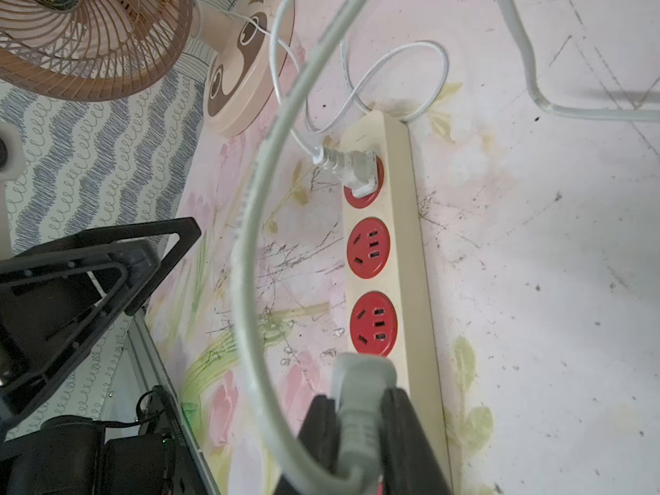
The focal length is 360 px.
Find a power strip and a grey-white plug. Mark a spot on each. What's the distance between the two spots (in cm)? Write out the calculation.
Power strip: pixel (386, 281), depth ≈ 21.9 cm
Grey-white plug: pixel (365, 375), depth ≈ 9.7 cm
Gap in the image plane ≈ 1.7 cm
Depth gap = 21.9 − 9.7 = 12.2 cm
Total distance = √(gap in the image plane² + depth gap²) = √(1.7² + 12.2²) = 12.3 cm
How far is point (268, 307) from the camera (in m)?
0.353
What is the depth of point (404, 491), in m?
0.063
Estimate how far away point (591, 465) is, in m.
0.154
